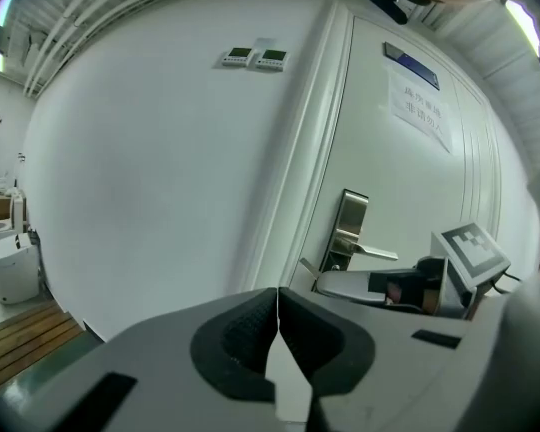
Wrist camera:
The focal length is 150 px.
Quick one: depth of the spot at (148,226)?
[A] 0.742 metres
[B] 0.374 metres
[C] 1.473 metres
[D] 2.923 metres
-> [B]
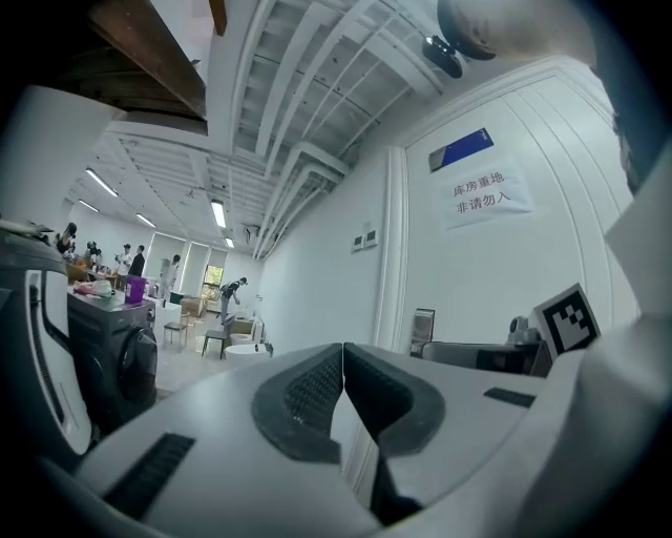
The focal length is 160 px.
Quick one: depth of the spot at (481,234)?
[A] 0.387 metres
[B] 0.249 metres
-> [A]
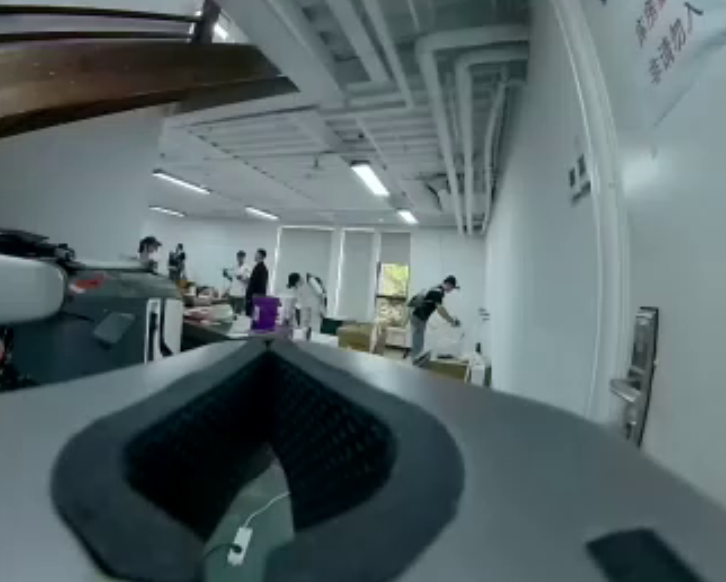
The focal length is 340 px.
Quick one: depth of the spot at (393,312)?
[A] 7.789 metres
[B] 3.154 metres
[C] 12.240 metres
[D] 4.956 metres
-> [D]
